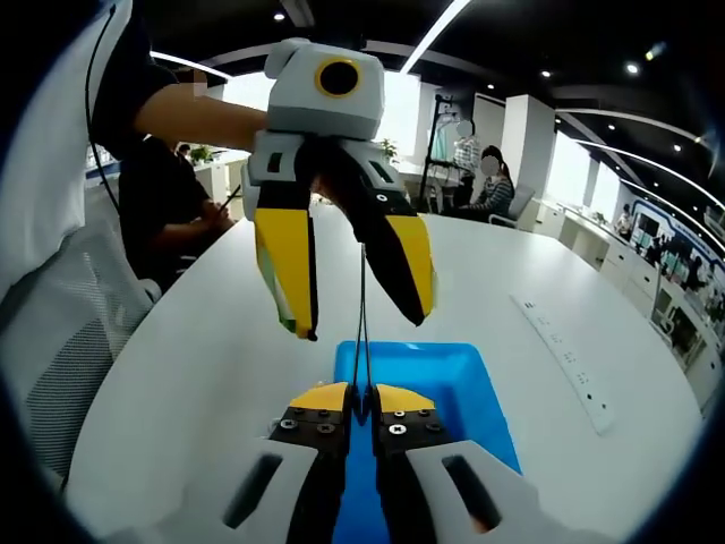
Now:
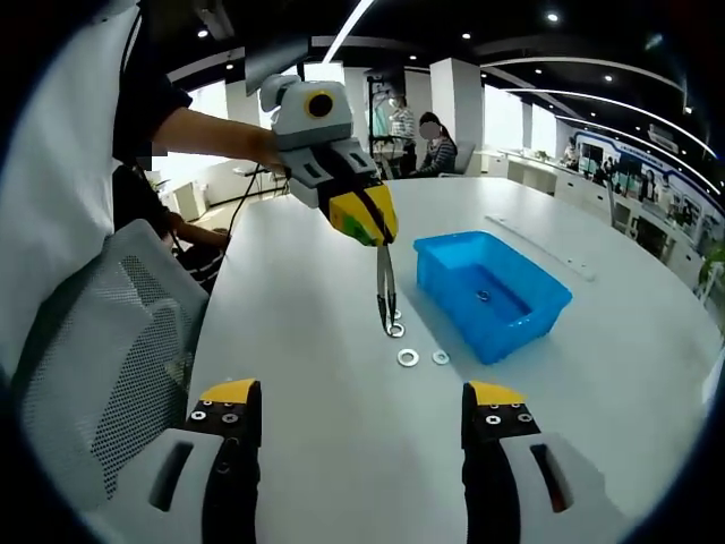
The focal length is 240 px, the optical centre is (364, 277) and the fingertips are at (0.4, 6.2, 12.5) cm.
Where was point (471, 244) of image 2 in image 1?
[447, 360]
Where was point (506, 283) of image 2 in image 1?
[463, 419]
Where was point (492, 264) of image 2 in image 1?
[462, 390]
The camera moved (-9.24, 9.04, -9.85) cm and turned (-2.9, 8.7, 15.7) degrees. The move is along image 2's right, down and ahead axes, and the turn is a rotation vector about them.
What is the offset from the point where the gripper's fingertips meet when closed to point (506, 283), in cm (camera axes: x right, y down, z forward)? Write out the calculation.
In image 1: (463, 419)
Lens distortion: too large to triangulate
Estimated depth ≈ 27.3 cm
Right of the camera ≈ 18.6 cm
Down from the camera ≈ 0.9 cm
From the fingertips = (right, down, depth) - fingertips = (18.6, 0.9, 27.3) - (0.4, 6.2, 12.5) = (18.2, -5.3, 14.8) cm
Between the fingers? no
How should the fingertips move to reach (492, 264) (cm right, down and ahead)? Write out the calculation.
In image 1: (462, 390)
Lens distortion: too large to triangulate
Estimated depth ≈ 29.8 cm
Right of the camera ≈ 17.7 cm
Down from the camera ≈ -1.7 cm
From the fingertips = (right, down, depth) - fingertips = (17.7, -1.7, 29.8) - (0.4, 6.2, 12.5) = (17.3, -7.9, 17.3) cm
Between the fingers? no
